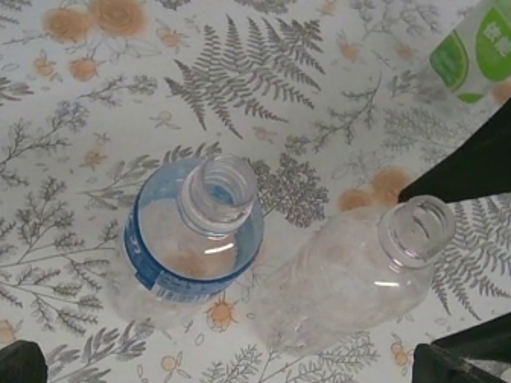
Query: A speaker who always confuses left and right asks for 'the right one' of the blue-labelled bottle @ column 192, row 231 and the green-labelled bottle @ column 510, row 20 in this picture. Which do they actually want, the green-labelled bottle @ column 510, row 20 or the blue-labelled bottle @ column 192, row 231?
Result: the blue-labelled bottle
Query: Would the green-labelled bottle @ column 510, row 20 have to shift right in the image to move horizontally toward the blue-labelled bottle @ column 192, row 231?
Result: no
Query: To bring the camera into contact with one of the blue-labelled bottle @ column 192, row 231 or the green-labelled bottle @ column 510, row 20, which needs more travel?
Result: the green-labelled bottle
